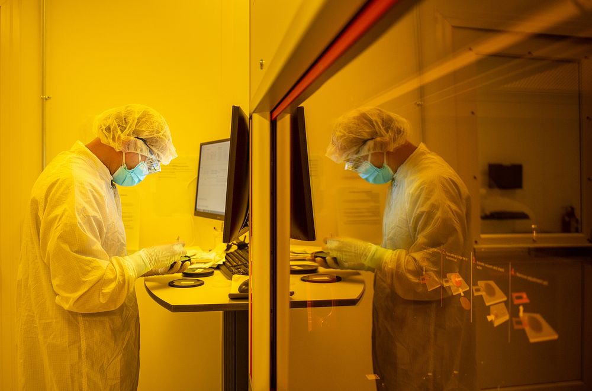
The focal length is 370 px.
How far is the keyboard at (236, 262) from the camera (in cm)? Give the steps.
Edge pixels: (230, 251), (230, 279)
Actual size ≈ 12.9 cm
Apparent size = 279 - 251 = 28 px
Distance from the camera = focal length · actual size / apparent size = 370 · 12.9 / 28 = 170.5 cm
